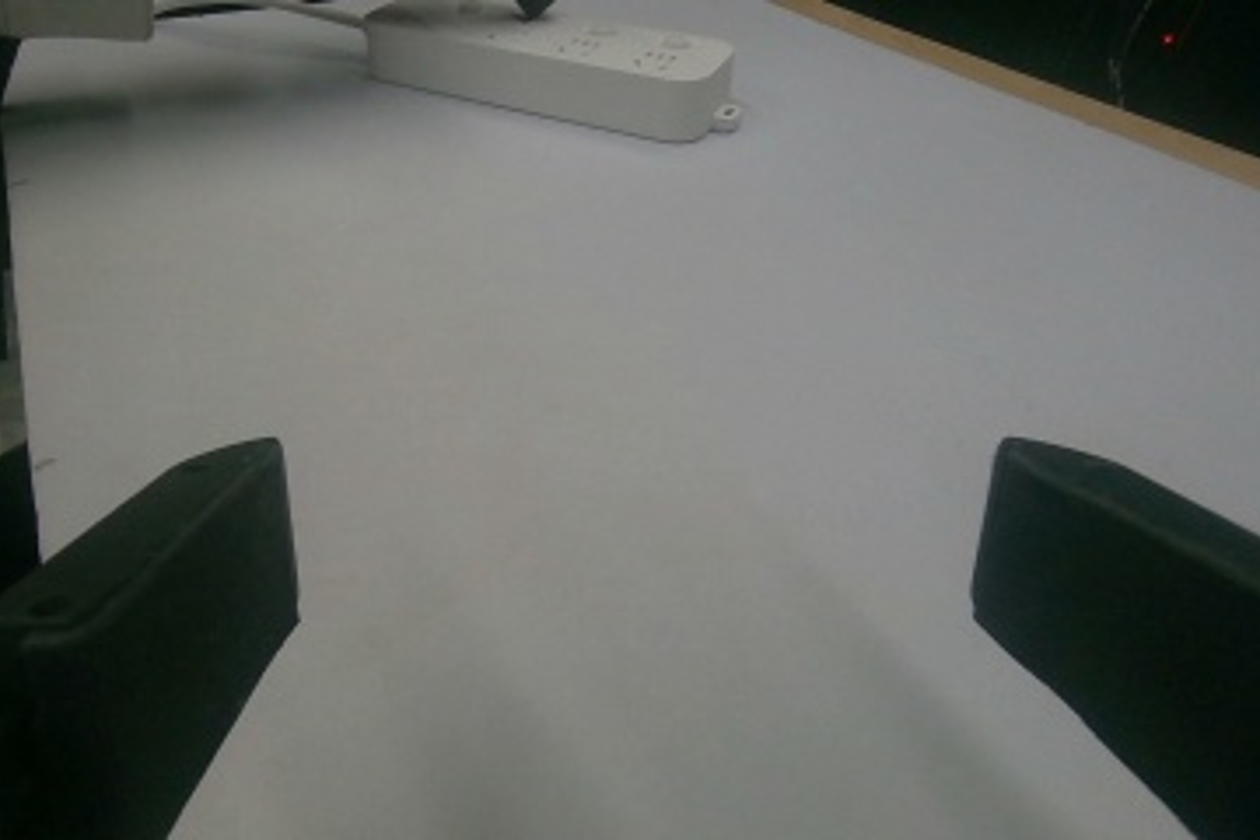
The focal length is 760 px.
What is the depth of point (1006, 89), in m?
0.448
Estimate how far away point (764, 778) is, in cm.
15.6
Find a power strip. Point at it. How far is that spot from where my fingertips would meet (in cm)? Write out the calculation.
Where the fingertips would meet: at (612, 463), depth ≈ 11.2 cm
Power strip: at (617, 78), depth ≈ 36.8 cm
Ahead = object depth − fingertip depth = 36.8 − 11.2 = 25.6 cm
Right of the fingertips ≈ 2.3 cm
Down from the fingertips ≈ -17.2 cm
Total distance = √(ahead² + right² + down²) = √(25.6² + 2.3² + (-17.2)²) = 30.9 cm
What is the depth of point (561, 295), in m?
0.279
